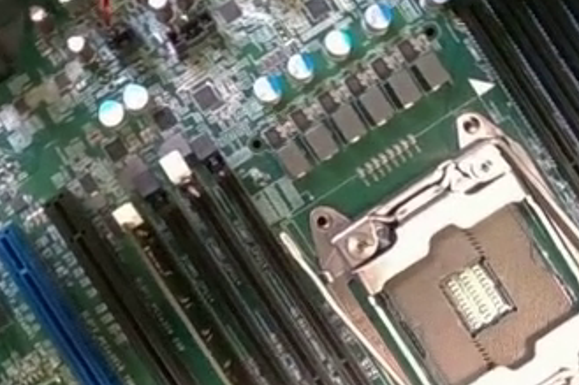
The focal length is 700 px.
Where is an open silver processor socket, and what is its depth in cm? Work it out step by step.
Position in the image: (486, 305)
Edge pixels: (382, 370), (573, 219)
Size in pixels = √((573 - 382)² + (370 - 219)²) = 243 px
Physical size ≈ 7.6 cm
Distance = focal length · physical size / size in pixels = 700 · 7.6 / 243 = 21.9 cm
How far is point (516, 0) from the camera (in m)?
0.217
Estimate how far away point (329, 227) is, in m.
0.221
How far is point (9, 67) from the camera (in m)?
0.224
